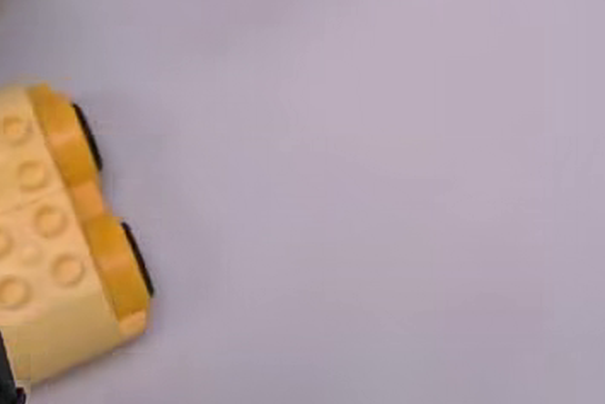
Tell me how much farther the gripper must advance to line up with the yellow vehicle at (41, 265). 8.6 centimeters
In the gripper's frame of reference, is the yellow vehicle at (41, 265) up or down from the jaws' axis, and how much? down by 5.2 centimeters
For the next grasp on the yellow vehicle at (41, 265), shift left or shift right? left
